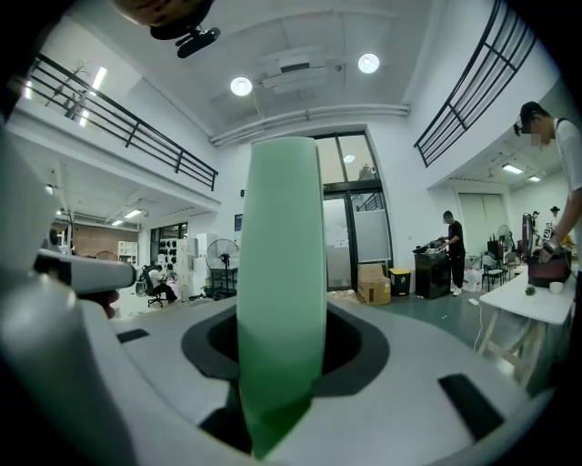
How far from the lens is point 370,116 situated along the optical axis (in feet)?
9.398

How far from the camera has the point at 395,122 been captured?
269.5cm

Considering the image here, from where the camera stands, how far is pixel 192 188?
8.698ft

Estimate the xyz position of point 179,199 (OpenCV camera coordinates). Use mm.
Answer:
(-2502, -667, 2567)

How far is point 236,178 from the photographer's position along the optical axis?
3608 mm

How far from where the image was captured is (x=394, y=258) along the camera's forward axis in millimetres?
2640

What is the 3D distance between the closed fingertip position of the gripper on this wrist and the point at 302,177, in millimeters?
99

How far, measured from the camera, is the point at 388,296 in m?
1.946

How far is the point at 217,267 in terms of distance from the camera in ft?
9.866

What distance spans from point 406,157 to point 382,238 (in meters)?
2.152

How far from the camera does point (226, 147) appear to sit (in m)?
3.874

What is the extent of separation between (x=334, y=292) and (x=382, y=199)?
8.209ft

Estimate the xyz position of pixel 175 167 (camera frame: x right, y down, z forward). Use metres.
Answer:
(-2.562, -1.364, 2.360)

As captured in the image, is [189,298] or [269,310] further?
[189,298]

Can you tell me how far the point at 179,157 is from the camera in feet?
8.044

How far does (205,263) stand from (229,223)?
3.892ft

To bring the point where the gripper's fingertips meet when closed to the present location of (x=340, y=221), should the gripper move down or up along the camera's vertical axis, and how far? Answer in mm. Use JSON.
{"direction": "up", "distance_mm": 235}

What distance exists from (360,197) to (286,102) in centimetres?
357.1

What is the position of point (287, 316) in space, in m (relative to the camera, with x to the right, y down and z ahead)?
(-0.002, 0.072, 0.102)

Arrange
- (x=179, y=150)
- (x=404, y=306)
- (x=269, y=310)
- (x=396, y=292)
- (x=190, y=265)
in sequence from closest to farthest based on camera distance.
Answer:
1. (x=269, y=310)
2. (x=404, y=306)
3. (x=396, y=292)
4. (x=179, y=150)
5. (x=190, y=265)

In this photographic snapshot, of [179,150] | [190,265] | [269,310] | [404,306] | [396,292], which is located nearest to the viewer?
[269,310]

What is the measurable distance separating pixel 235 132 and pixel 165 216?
4.034m

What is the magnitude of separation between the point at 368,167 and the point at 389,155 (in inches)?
24.11

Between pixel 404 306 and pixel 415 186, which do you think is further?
pixel 415 186

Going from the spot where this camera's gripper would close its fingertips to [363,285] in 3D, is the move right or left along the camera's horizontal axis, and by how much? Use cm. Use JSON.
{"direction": "right", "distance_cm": 134.2}

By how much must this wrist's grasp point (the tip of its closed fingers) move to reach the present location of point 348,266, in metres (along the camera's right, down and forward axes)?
(1.339, 0.792, 2.842)

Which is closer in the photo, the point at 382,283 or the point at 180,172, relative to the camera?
the point at 382,283
